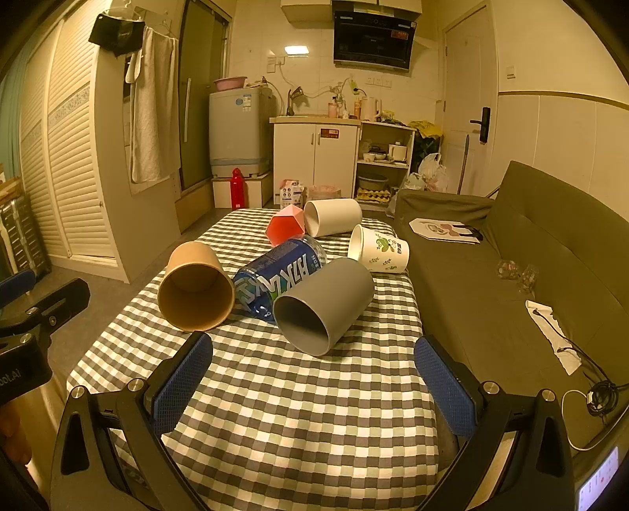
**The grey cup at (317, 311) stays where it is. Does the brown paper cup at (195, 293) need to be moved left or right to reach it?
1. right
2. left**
1

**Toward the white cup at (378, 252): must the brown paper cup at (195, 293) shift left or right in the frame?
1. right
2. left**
1

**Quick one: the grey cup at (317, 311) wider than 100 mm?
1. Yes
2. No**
2

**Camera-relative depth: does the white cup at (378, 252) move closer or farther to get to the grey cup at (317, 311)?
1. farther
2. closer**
2

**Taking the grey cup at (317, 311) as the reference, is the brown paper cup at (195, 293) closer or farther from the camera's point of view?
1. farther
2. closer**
1

